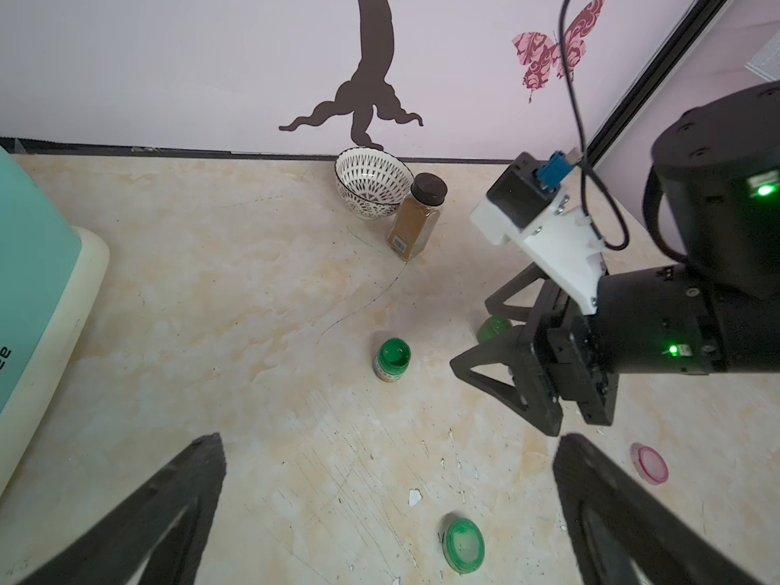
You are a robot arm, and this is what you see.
(1) Looking at the brown spice jar near column 414, row 217, how wide is it?
[A] 0.03 metres
[B] 0.05 metres
[C] 0.01 metres
[D] 0.02 metres
Solution: B
(2) Between the light green lid near column 464, row 544 and the patterned bowl near column 371, row 183, what's closest to the camera?
[A] the patterned bowl
[B] the light green lid
Solution: B
(3) If I drew a straight line from the light green lid near column 464, row 544 to the brown spice jar near column 414, row 217, how long would it be?
[A] 0.16 metres
[B] 0.30 metres
Solution: B
